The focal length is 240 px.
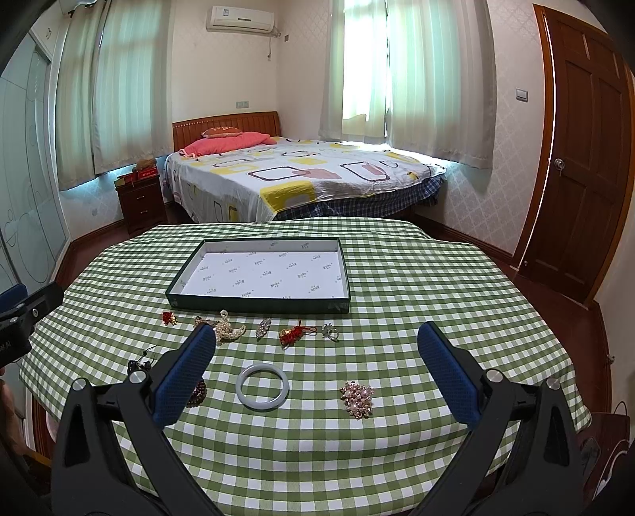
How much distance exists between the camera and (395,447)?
207mm

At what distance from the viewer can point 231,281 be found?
0.473 meters

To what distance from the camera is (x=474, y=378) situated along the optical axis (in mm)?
64

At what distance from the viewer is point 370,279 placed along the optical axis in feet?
1.597

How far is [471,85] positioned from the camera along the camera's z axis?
1.087 m

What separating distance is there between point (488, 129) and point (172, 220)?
273.8cm

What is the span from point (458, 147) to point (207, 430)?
1908mm

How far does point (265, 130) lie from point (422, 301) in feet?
9.839

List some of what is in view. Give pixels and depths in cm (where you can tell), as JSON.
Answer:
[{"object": "pale bangle", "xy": [262, 386]}, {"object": "table", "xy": [457, 286], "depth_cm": 45.8}, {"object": "shallow dark green box", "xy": [258, 305], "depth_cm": 38.7}, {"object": "wooden door", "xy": [576, 159]}, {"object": "pink pearl brooch", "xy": [357, 398], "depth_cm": 25.8}]

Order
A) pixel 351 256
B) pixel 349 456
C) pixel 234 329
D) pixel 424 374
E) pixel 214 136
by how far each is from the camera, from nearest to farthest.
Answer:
pixel 349 456 → pixel 424 374 → pixel 234 329 → pixel 351 256 → pixel 214 136

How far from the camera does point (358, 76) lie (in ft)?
5.553

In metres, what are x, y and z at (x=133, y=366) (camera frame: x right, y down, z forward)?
(-0.287, 0.173, 0.272)

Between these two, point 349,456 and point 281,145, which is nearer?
point 349,456

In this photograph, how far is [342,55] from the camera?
1.677 m

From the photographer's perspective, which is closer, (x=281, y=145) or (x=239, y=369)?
(x=239, y=369)

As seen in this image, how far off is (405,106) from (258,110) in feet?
6.381

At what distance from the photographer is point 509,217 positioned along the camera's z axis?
132.3cm

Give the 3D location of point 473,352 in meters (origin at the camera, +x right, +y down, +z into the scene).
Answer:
(0.251, 0.155, 0.311)
